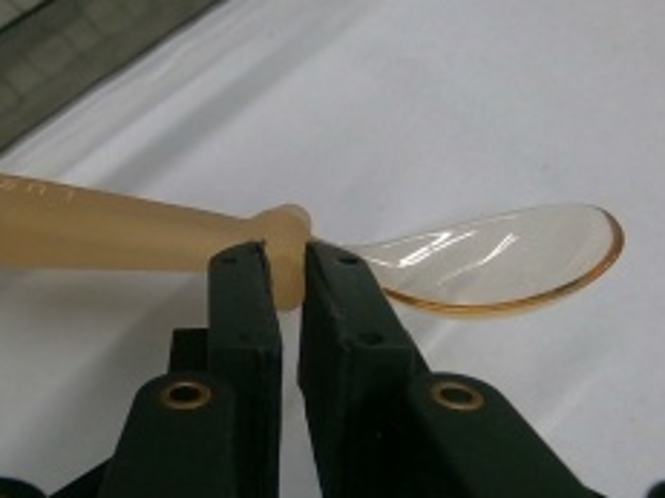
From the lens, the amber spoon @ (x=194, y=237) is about 10.2 cm away.
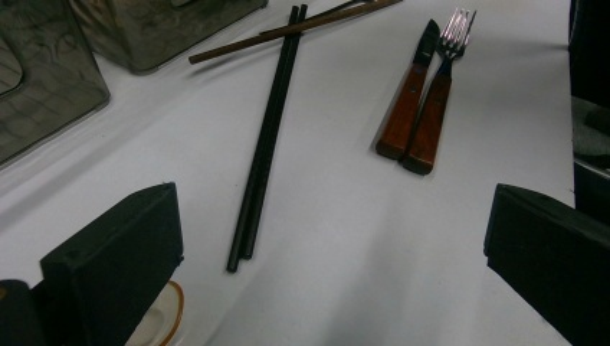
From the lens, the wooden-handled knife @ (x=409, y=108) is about 19.7 cm away.
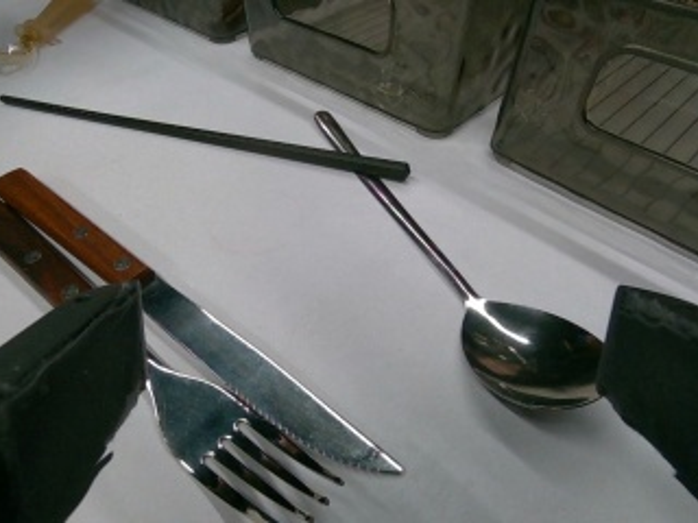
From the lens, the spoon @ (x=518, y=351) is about 14.6 cm away.
